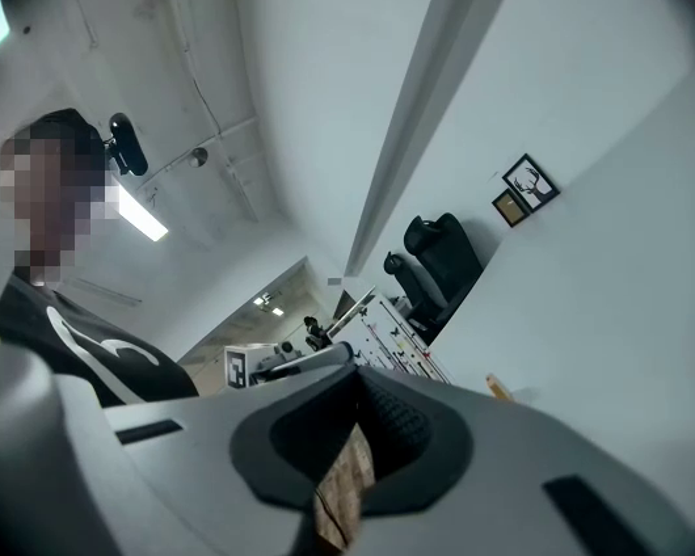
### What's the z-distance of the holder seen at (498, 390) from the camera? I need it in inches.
Approximately 6.8 in.

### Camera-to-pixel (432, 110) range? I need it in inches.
Approximately 25.1 in.

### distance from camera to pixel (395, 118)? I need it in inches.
Approximately 27.1 in.

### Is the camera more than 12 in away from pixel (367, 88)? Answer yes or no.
Yes.

